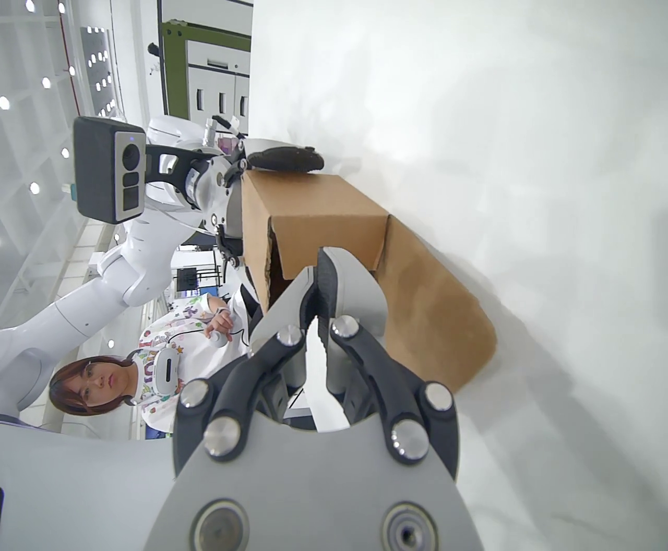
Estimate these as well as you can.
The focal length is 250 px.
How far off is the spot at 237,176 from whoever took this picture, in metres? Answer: About 0.200 m from the camera.
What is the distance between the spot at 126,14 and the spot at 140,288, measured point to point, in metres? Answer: roughly 6.885 m
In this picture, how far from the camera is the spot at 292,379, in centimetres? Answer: I'd estimate 8.3 cm.
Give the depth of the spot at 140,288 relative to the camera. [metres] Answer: Roughly 0.450 m.
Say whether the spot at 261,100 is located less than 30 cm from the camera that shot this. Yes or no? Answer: No.
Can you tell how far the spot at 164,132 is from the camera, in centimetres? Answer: About 27.1 cm.
